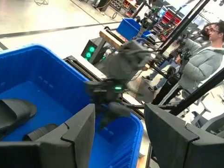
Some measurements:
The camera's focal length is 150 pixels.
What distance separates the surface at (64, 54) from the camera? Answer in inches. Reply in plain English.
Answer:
The camera sees the surface at (64, 54) at a depth of 103.2in.
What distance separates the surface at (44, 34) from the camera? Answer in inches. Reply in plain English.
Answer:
The range from the camera to the surface at (44, 34) is 107.7in.
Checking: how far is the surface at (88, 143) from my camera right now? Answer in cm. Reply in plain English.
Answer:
Measured from the camera, the surface at (88, 143) is 8.2cm away.
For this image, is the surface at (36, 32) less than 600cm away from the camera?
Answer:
Yes.
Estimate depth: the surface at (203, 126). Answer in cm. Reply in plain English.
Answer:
Relative to the camera, the surface at (203, 126) sits at a depth of 266.5cm.
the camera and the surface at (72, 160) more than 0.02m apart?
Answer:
Yes.
